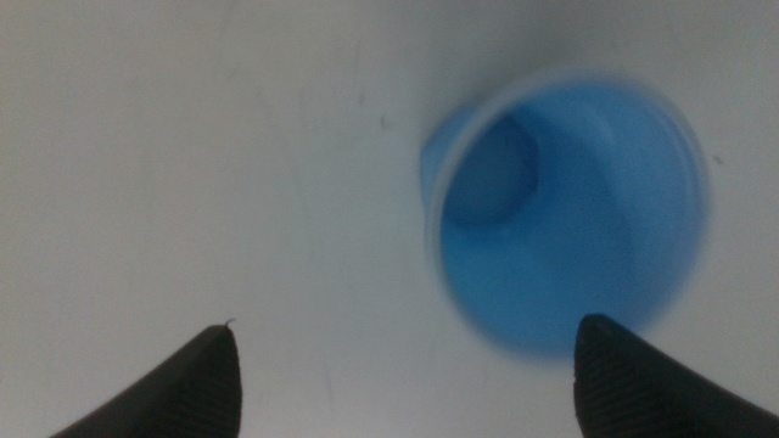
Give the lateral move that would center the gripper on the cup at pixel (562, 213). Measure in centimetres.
Probably 6.0 cm right.
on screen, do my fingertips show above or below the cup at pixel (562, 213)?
In the picture, the fingertips are below the cup at pixel (562, 213).
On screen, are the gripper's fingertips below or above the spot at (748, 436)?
The gripper's fingertips appear above the spot at (748, 436) in the image.
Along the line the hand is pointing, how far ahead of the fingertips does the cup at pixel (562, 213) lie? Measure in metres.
Around 0.090 m forward.
